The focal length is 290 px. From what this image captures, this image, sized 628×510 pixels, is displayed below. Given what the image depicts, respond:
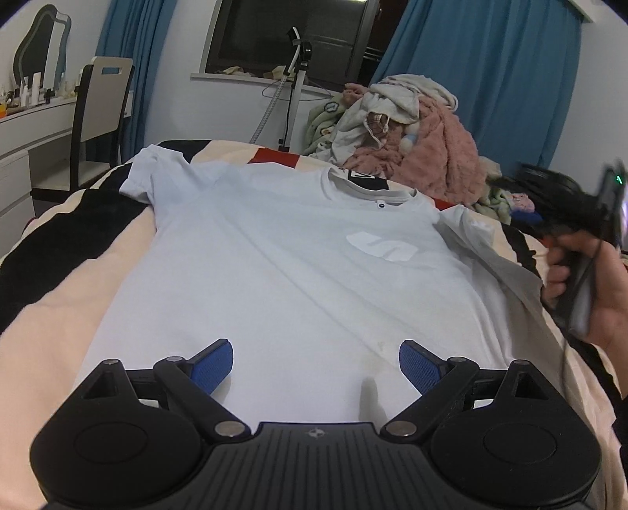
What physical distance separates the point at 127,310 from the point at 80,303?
4.7cm

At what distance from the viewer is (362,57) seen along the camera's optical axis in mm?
1418

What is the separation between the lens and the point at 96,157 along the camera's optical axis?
1.33 m

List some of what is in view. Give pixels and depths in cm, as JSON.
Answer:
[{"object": "pale T-shirt", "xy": [275, 274], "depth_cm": 28.1}]

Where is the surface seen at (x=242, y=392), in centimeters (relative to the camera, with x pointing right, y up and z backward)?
(-4.9, -7.9, -17.7)

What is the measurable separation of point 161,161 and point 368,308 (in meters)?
0.35

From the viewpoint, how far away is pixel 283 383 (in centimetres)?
19.2

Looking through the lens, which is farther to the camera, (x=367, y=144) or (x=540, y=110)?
(x=540, y=110)

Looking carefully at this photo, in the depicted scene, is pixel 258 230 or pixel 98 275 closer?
pixel 98 275

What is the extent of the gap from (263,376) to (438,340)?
16.9cm

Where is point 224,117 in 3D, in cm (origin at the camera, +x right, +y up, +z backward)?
(-55.4, 92.8, -149.9)

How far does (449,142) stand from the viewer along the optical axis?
1.06 metres

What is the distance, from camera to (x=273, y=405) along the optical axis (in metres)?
0.18

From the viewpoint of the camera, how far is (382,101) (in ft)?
3.58

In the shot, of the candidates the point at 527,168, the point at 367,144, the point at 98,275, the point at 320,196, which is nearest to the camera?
the point at 98,275

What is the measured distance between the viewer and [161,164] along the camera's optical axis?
1.161 feet

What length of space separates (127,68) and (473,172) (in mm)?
1640

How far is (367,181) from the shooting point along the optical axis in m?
0.62
